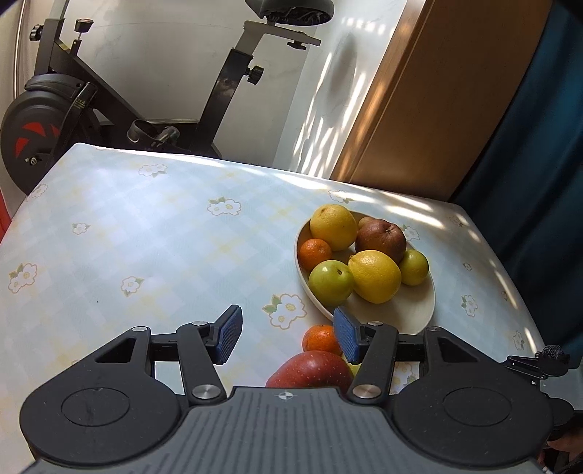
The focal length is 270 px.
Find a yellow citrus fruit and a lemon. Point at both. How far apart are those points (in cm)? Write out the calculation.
Yellow citrus fruit: pixel (414, 267), depth ~ 32.1 cm
Lemon: pixel (375, 272), depth ~ 27.8 cm
Difference in the image plane ~ 6.8 cm
Depth difference = 32.1 - 27.8 = 4.3 cm
Distance = sqrt(difference in the image plane**2 + depth difference**2) = sqrt(6.8**2 + 4.3**2) = 8.0 cm
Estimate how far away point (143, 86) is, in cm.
78.2
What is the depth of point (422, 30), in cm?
29.6
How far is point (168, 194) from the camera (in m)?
0.344
